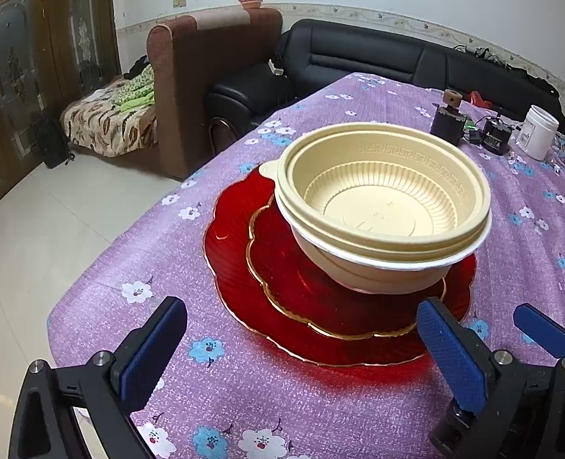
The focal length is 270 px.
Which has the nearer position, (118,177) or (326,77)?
(326,77)

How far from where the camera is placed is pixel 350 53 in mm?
1263

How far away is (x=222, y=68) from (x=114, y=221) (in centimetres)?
101.5

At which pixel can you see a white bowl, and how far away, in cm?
(348, 262), 13.5 cm

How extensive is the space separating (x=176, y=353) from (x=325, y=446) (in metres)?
0.111

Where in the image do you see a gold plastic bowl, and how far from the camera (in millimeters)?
[386,191], 217 millimeters

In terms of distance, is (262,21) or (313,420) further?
(262,21)

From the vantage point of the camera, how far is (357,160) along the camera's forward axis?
0.729ft

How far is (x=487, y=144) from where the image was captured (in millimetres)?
392

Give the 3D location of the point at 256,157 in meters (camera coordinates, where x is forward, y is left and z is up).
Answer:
(0.321, 0.032, 0.087)

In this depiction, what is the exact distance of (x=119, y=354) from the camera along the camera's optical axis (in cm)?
6.9

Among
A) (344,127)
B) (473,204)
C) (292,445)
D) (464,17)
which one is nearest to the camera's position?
(292,445)

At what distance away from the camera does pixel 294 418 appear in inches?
5.30

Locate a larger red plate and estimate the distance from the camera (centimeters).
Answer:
(233, 231), 19.9 centimeters

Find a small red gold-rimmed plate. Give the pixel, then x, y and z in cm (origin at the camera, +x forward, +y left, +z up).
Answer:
[304,297], at (18.5, -1.5, -4.7)

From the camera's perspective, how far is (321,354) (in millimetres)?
131

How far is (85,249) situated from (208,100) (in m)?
1.026

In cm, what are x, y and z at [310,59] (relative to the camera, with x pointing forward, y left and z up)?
(136.5, -14.7, 99.3)

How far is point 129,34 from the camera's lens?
2.036m

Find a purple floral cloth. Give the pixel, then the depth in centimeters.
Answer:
(304, 417), 13.5 centimeters

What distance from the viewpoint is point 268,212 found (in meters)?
0.228

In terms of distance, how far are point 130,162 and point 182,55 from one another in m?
0.995
